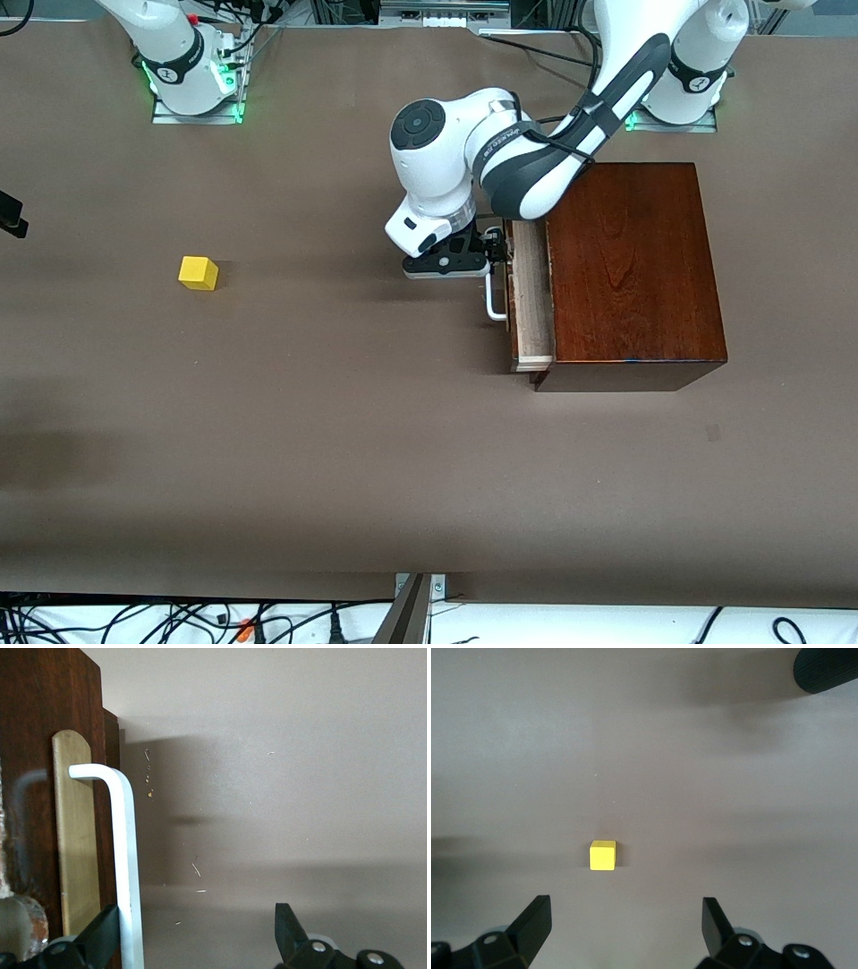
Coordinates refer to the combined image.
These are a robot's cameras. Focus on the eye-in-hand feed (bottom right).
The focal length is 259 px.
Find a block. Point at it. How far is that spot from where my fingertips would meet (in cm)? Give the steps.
Where the fingertips would meet: pixel (629, 903), depth: about 16.4 cm
Block: pixel (602, 855), depth: about 52.6 cm
Ahead = object depth - fingertip depth = 52.6 - 16.4 = 36.2 cm
Right of the fingertips: about -7.8 cm
Down from the fingertips: about 3.4 cm
Straight-line distance = sqrt(ahead^2 + right^2 + down^2) = sqrt(36.2^2 + (-7.8)^2 + 3.4^2) = 37.2 cm
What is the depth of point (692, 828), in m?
0.564
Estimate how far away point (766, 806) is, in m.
0.553
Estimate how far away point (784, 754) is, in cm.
53.2
